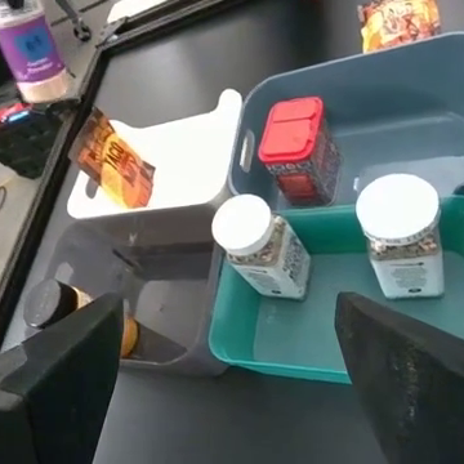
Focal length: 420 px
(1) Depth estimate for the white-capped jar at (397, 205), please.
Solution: 0.252 metres
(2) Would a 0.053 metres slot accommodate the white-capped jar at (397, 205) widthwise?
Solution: yes
